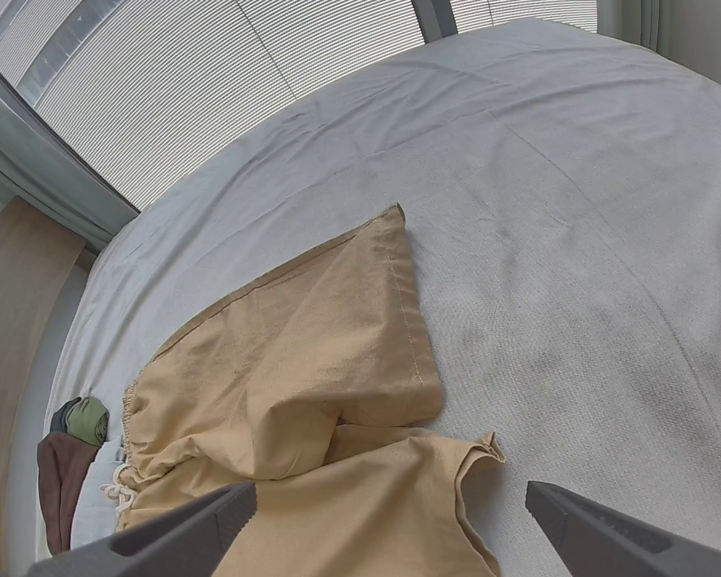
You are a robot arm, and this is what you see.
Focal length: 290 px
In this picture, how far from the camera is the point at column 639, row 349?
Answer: 0.147m.
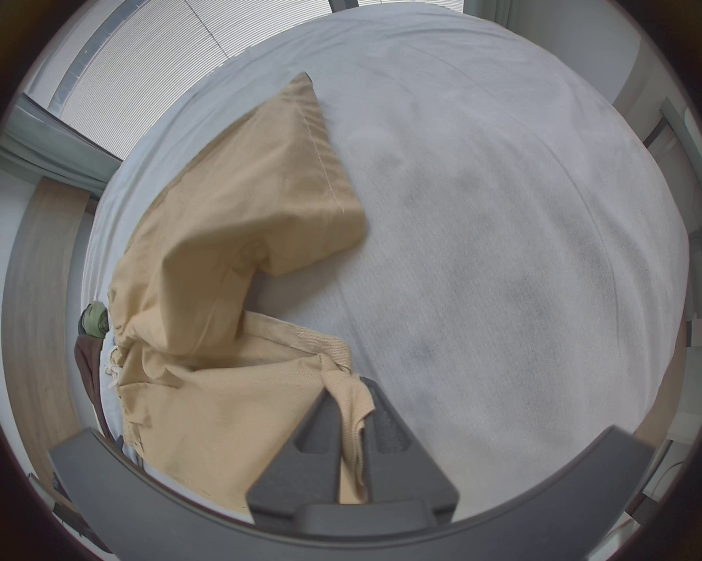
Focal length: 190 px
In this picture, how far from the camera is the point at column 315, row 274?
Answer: 0.128m.
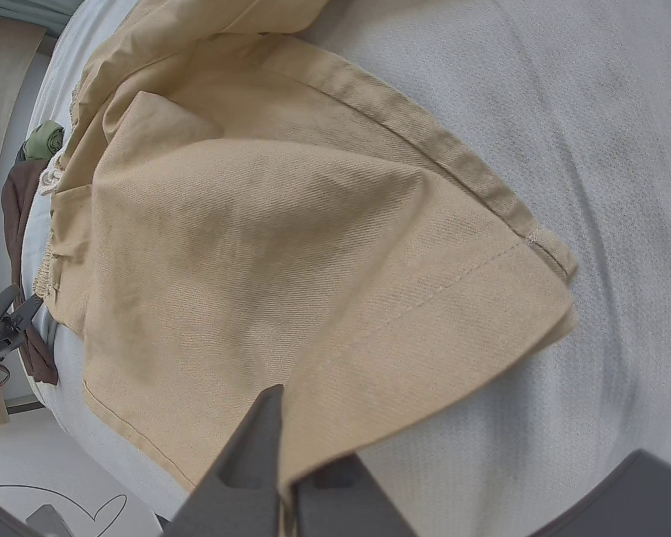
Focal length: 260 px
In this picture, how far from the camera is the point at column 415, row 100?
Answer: 0.087m.
